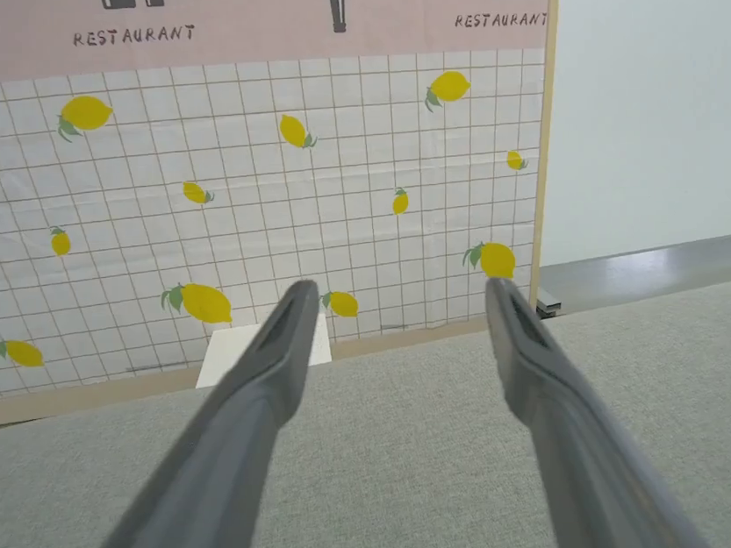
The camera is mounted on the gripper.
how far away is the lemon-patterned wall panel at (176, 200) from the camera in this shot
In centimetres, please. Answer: around 74.1 cm
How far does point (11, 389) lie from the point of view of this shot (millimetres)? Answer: around 830 mm
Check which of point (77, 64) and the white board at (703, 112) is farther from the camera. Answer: the white board at (703, 112)
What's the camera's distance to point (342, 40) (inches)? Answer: around 27.1 in
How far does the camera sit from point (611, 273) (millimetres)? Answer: around 1171 mm
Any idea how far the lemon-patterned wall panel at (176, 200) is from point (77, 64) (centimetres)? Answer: around 24.0 cm
